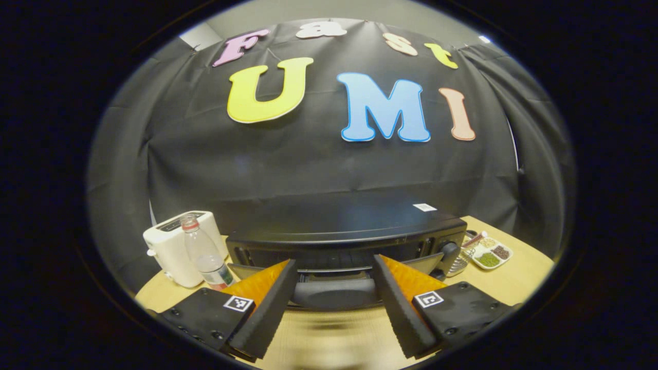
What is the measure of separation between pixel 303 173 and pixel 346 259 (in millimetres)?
403

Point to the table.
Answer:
[514, 280]

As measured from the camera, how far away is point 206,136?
0.477 m

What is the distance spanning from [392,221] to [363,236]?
6.4cm

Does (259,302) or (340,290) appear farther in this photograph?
(340,290)

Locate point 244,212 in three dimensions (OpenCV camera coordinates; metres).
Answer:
(-0.311, 0.101, 0.547)

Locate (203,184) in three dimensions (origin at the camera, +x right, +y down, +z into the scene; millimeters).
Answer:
(-489, -17, 507)

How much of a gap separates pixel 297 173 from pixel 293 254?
39.1cm

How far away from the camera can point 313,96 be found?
49.9 cm

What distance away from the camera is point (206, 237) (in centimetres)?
20.9

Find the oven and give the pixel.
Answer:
(344, 231)

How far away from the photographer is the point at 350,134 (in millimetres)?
532

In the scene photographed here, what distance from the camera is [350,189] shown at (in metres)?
0.562

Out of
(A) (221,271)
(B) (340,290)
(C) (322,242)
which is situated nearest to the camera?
(B) (340,290)

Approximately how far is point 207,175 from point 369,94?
2.325 ft

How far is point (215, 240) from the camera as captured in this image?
385mm

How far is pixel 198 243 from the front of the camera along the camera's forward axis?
18.9 cm

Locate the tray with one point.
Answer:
(491, 253)

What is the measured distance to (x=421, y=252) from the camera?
196mm

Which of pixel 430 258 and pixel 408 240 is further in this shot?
pixel 408 240
